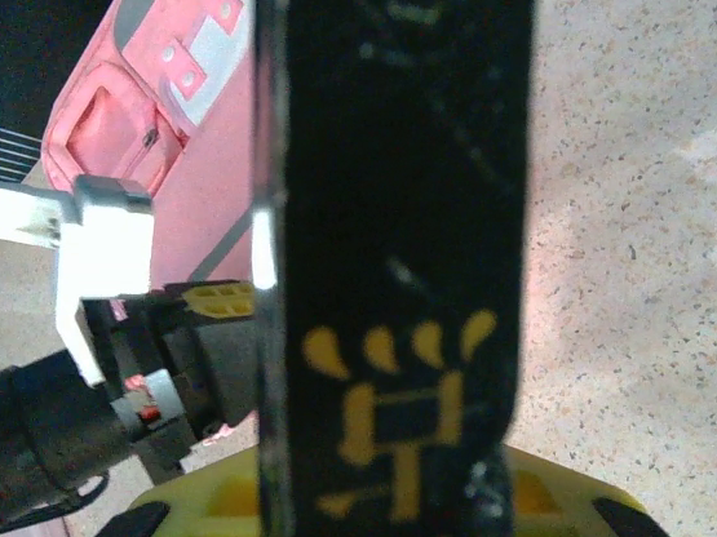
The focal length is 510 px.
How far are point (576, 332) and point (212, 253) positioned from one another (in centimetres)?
23.8

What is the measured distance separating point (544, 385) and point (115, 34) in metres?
0.439

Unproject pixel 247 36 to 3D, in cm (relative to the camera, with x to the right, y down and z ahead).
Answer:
(-7.7, -16.1, 34.9)

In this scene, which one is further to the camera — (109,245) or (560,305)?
(560,305)

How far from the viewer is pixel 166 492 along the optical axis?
0.067 m

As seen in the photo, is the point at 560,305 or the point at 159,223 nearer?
the point at 560,305

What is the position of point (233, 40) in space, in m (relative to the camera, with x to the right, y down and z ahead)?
(-0.089, -0.162, 0.357)

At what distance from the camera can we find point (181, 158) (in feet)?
1.211

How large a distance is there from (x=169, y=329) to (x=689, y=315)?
0.239 metres

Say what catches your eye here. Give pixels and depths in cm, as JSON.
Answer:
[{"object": "bag", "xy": [162, 98], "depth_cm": 39.8}, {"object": "book", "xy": [394, 202], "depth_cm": 5.1}]

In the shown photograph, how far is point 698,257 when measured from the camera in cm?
23.6

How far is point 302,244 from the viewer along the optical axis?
0.049 meters

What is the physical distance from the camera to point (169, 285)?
9.87 inches

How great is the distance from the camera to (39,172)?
2.222 feet

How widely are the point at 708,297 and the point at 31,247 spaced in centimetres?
74.2

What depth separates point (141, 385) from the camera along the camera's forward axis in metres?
0.196

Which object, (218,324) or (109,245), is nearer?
(109,245)

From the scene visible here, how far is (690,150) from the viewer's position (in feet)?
0.790
